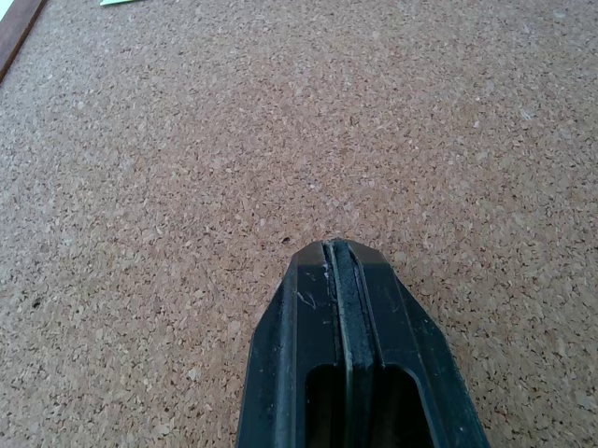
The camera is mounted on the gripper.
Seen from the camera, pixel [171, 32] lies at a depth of seven inches.
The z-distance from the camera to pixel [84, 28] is seven inches.
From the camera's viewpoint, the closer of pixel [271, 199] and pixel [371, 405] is pixel [371, 405].
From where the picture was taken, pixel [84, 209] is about five inches away.
